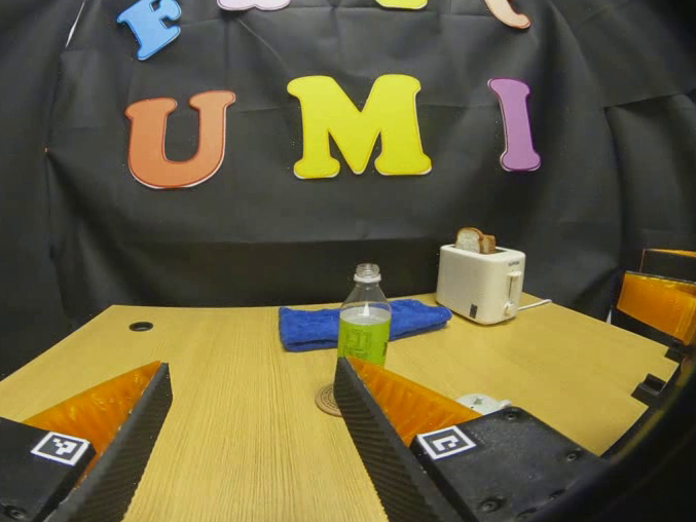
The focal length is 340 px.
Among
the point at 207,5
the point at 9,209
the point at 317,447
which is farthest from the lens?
the point at 207,5

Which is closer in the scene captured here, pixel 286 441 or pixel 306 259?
pixel 286 441

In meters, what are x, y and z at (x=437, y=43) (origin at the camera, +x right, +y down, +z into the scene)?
(0.313, -0.654, 0.702)

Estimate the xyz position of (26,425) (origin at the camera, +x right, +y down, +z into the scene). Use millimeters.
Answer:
(-85, 62, 47)

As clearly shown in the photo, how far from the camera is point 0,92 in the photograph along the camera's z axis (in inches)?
12.65

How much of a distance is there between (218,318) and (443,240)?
56.0cm

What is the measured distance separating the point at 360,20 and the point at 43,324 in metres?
1.237

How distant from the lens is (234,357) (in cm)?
48.4

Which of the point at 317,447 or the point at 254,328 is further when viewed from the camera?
the point at 254,328

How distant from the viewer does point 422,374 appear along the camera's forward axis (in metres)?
0.455

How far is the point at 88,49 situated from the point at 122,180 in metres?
0.519

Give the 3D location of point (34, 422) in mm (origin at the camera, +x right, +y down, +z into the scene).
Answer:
(-92, 67, 55)

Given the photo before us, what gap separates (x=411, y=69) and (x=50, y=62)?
3.350ft

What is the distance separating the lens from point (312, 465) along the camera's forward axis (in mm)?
263

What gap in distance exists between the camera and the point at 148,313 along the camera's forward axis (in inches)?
24.11

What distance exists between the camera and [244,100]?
0.649 meters

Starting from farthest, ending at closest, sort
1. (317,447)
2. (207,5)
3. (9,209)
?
(207,5) → (9,209) → (317,447)

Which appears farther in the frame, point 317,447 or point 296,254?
point 296,254

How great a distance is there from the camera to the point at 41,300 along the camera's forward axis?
52.5 cm

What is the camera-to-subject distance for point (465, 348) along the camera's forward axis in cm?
53.2

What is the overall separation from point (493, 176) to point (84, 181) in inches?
41.16

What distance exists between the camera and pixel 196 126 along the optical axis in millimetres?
636
